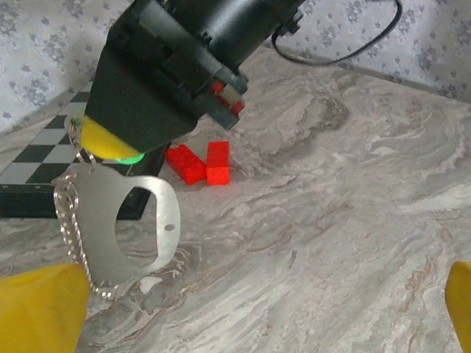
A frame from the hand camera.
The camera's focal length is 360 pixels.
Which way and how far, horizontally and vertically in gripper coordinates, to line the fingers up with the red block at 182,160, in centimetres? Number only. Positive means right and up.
[-11.2, -14.9]
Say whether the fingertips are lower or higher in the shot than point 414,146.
lower
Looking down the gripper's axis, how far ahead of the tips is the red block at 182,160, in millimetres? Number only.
359
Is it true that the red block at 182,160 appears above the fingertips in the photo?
yes
